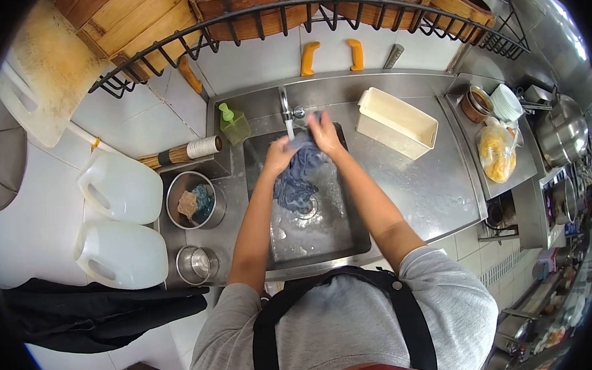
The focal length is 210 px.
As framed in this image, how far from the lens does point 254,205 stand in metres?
0.45

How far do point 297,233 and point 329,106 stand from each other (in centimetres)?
53.1

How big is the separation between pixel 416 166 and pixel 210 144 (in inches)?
26.66

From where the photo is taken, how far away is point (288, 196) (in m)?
0.90

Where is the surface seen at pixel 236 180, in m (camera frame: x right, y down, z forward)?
(-0.202, -0.014, 0.682)

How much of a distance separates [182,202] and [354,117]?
0.68 meters

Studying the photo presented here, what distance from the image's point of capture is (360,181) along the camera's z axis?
420 millimetres

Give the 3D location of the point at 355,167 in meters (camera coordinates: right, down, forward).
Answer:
(0.127, -0.037, 0.434)

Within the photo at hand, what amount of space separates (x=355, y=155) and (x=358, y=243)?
328 millimetres

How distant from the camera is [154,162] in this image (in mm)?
519

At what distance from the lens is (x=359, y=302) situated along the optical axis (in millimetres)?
237

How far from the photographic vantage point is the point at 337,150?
461mm

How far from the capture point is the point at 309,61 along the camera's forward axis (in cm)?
53.6

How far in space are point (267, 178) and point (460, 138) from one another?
0.80 m

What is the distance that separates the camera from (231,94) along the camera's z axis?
2.029 feet

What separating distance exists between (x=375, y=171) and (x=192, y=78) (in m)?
0.63

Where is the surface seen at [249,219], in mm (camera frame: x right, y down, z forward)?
(-101, 75, 437)

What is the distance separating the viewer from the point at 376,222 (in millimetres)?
377
